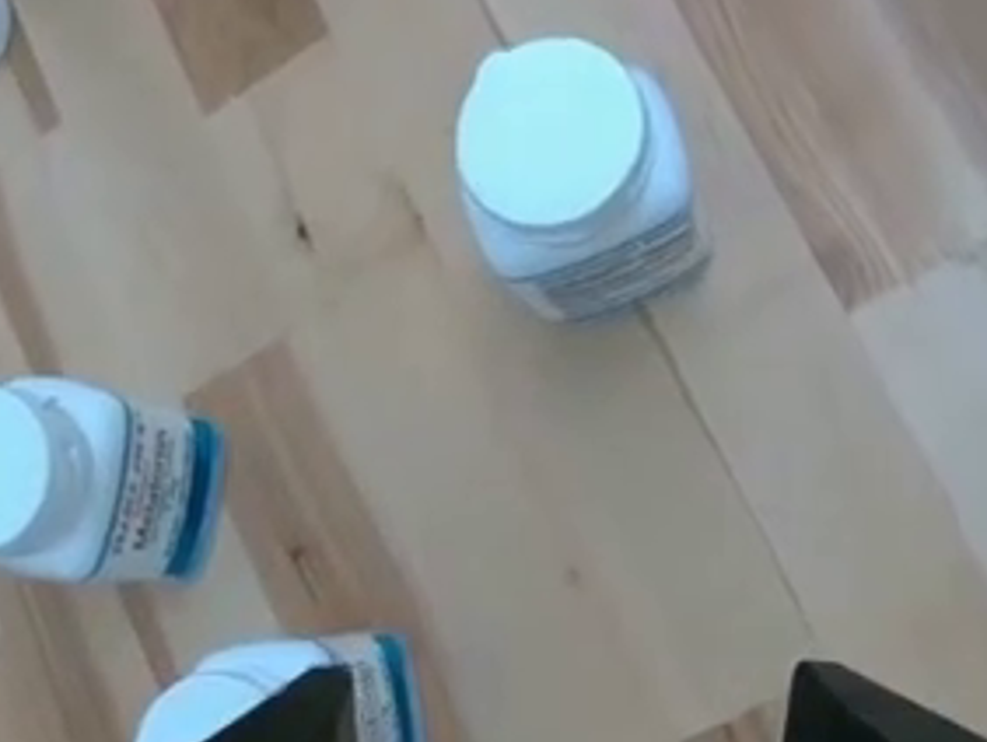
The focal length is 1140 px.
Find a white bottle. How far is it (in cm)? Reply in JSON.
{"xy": [568, 131], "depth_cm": 22.7}
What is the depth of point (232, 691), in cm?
24.4
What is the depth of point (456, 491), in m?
0.32
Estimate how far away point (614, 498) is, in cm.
30.5
